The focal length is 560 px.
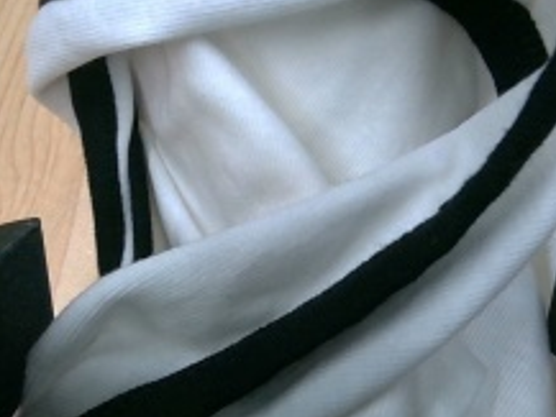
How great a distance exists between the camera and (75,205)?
0.552ft

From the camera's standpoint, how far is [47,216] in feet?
0.556

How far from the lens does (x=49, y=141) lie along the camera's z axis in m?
0.176

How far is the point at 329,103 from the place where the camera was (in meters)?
0.102

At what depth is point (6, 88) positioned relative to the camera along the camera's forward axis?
185 millimetres

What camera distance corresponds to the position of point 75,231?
166 mm

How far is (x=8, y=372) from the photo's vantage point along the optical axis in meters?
0.078
